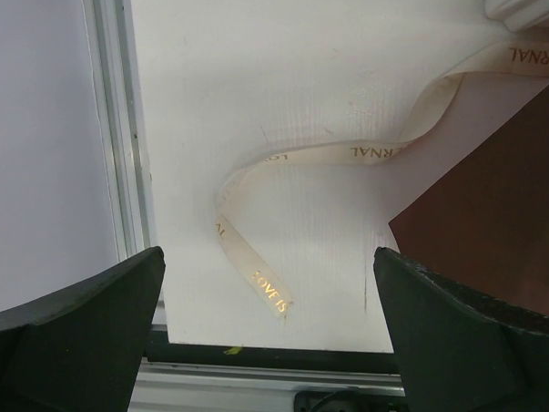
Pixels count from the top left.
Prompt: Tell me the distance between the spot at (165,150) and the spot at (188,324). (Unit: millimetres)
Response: I'd say 181 millimetres.

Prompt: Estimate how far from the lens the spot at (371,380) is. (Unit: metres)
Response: The spot at (371,380) sits about 0.367 metres away.

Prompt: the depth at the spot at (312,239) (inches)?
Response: That's 13.2 inches.

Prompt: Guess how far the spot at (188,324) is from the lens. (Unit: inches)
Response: The depth is 14.7 inches.

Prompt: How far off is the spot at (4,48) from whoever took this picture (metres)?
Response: It's 0.353 metres away.

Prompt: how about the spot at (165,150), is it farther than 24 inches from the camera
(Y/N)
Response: N

